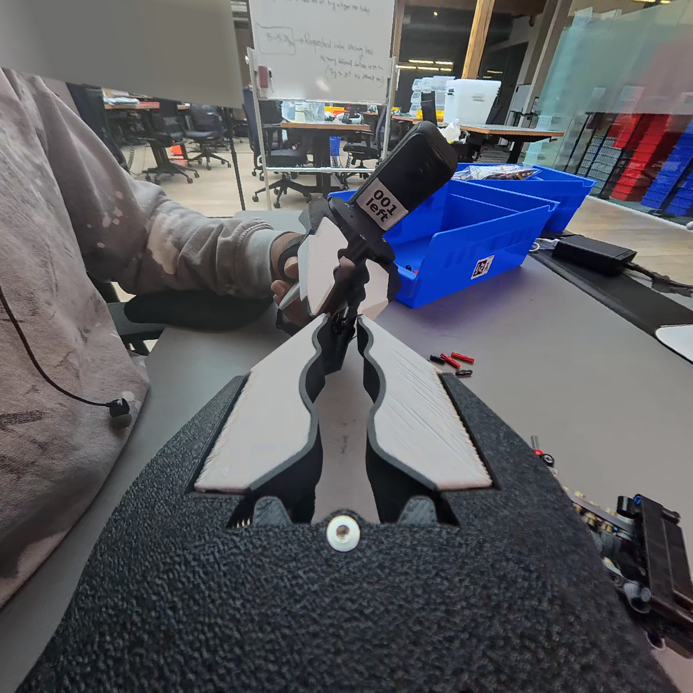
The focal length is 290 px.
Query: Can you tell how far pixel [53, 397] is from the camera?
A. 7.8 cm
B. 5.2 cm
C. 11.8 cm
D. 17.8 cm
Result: D
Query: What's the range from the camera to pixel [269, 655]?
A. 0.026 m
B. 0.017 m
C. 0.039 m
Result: C
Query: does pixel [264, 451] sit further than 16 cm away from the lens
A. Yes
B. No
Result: B
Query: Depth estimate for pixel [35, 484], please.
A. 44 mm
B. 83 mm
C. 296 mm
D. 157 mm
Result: D
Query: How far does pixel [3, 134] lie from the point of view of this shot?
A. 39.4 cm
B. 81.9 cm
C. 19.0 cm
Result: C
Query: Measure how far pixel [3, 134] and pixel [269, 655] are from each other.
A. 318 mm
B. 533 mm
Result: A
